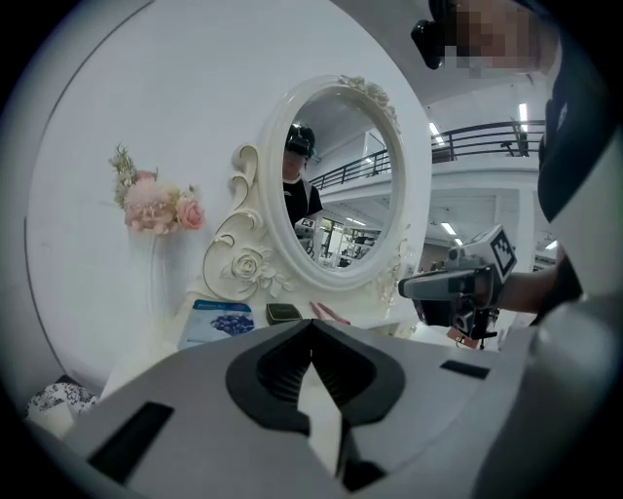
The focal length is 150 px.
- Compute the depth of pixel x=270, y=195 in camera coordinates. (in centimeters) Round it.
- Around 27 cm
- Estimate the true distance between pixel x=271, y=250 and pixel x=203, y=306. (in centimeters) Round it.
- Around 18 cm
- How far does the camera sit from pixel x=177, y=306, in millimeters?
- Around 214 mm
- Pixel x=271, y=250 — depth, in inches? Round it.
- Around 12 in
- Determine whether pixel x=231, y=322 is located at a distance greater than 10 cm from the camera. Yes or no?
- Yes
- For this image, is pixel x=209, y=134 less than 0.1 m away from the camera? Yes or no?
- No
